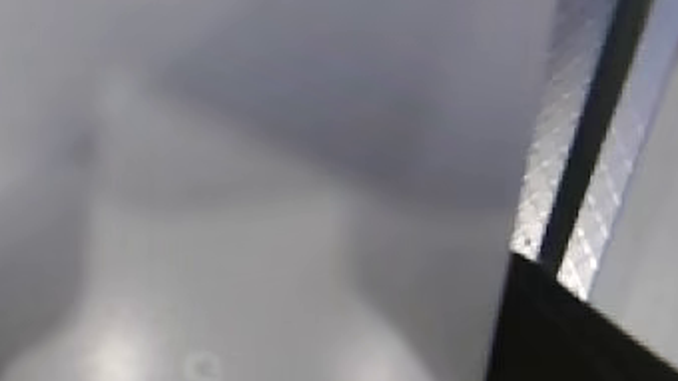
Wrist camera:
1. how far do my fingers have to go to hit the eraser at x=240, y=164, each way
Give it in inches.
Estimate: 0.2 in to the right, 1.1 in up and 0.5 in back.
